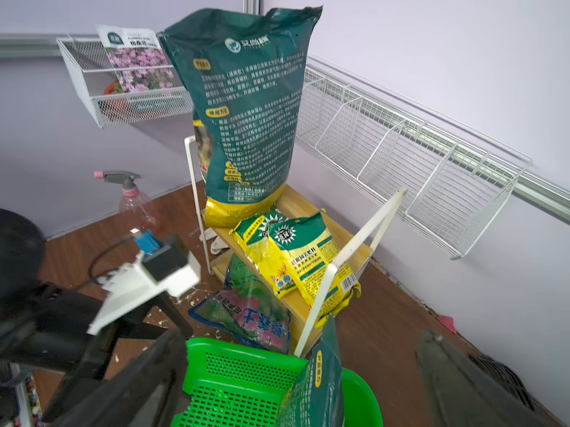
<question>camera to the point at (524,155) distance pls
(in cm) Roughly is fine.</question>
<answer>37 cm.</answer>
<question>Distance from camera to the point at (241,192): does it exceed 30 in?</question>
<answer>No.</answer>
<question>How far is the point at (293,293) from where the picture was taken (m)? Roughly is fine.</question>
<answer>0.39 m.</answer>
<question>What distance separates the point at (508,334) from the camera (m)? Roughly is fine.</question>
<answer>0.52 m.</answer>
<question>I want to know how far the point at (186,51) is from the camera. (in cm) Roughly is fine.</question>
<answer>24 cm.</answer>
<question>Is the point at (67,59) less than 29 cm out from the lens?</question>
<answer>No.</answer>
